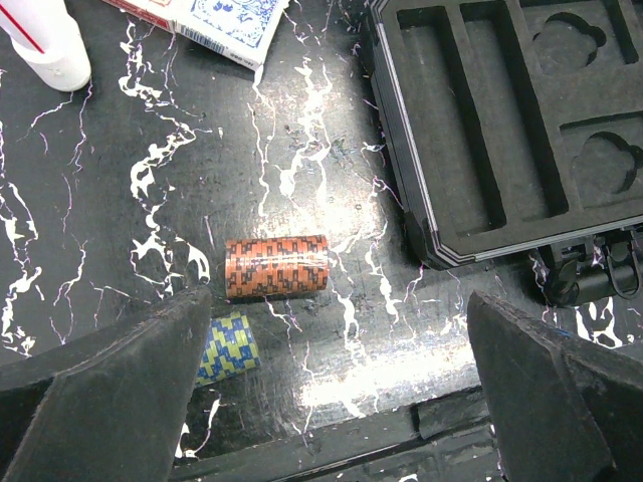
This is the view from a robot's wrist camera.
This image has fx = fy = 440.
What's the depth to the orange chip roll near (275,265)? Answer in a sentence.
The distance between the lens and the orange chip roll near (275,265) is 28.5 centimetres.

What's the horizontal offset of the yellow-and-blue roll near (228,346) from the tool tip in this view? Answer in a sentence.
The arm's lateral step to align the jaws with the yellow-and-blue roll near (228,346) is 7.0 centimetres to the left.

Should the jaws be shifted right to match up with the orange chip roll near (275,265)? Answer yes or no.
no

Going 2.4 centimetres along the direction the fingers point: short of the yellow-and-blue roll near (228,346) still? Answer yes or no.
yes

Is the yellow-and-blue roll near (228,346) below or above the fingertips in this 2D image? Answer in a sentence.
The yellow-and-blue roll near (228,346) appears below the fingertips in the 2D image.

